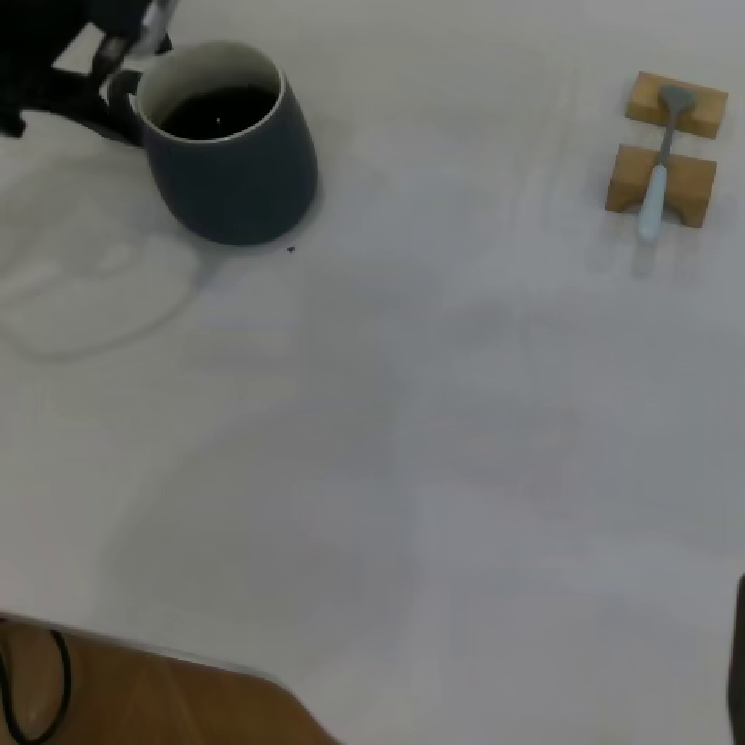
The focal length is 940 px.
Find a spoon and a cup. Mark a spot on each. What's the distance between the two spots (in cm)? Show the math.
Spoon: at (677, 100), depth ≈ 60.0 cm
Cup: at (239, 187), depth ≈ 51.9 cm
Difference across the image ≈ 26.5 cm
Depth difference = 60.0 - 51.9 = 8.1 cm
Total distance = sqrt(difference across the image^2 + depth difference^2) = sqrt(26.5^2 + 8.1^2) = 27.7 cm
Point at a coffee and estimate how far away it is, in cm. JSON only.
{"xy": [222, 112], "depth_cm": 55.5}
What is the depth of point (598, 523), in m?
0.487
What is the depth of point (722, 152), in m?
0.603
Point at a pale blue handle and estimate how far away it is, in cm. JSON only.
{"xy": [649, 218], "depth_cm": 53.4}
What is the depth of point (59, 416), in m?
0.504
